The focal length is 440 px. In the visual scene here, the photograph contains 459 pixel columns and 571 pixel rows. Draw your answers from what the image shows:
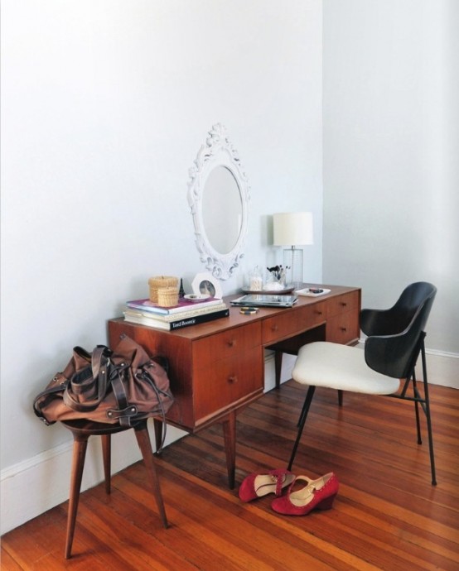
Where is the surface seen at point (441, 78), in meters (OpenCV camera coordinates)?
(1.28, -1.25, 2.63)

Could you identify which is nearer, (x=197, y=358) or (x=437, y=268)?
(x=197, y=358)

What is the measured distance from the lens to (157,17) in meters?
1.94

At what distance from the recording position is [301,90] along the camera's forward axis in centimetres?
293

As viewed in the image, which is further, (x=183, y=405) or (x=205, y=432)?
(x=205, y=432)

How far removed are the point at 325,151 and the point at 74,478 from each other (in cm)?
268

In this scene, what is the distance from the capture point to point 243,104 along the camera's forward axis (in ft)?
8.04

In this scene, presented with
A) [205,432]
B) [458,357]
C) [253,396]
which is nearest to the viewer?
[253,396]

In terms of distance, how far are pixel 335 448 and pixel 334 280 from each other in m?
1.45

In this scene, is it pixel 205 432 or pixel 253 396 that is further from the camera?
pixel 205 432

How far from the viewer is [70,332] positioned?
5.63 feet

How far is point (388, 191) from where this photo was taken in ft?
9.61

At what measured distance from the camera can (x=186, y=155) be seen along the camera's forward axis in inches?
83.5

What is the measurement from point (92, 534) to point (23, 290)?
0.90 meters

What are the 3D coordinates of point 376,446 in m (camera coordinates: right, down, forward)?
(0.70, 0.77, 2.08)

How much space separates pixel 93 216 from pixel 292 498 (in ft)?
4.41

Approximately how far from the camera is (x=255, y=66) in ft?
8.28

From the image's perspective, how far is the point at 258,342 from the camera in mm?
1837

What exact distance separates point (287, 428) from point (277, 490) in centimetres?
62

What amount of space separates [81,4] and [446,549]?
92.0 inches

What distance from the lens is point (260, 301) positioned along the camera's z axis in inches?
82.2

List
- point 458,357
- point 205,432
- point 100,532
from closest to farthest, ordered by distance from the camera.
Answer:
point 100,532 < point 205,432 < point 458,357

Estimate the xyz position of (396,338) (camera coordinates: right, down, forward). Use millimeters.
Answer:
(648, 207, 1688)
